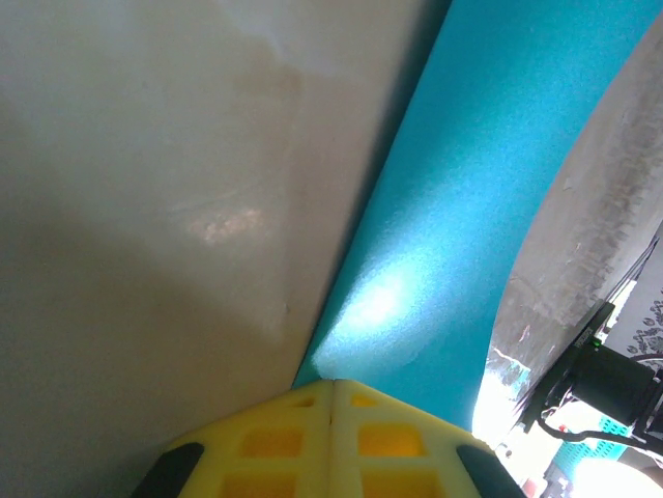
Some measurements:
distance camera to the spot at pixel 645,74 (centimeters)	15
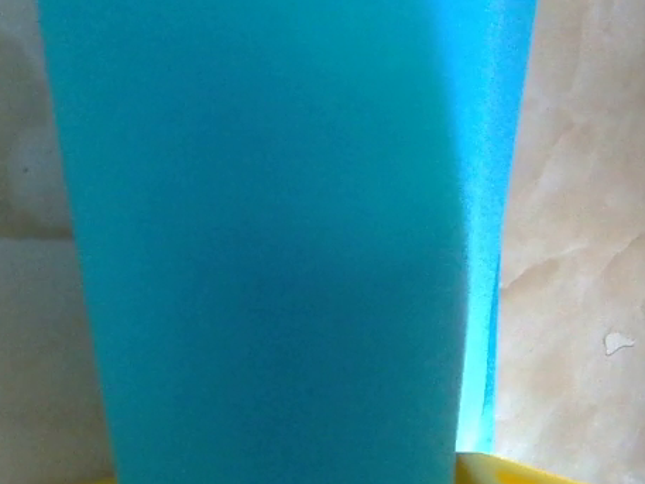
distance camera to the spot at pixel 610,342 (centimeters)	15
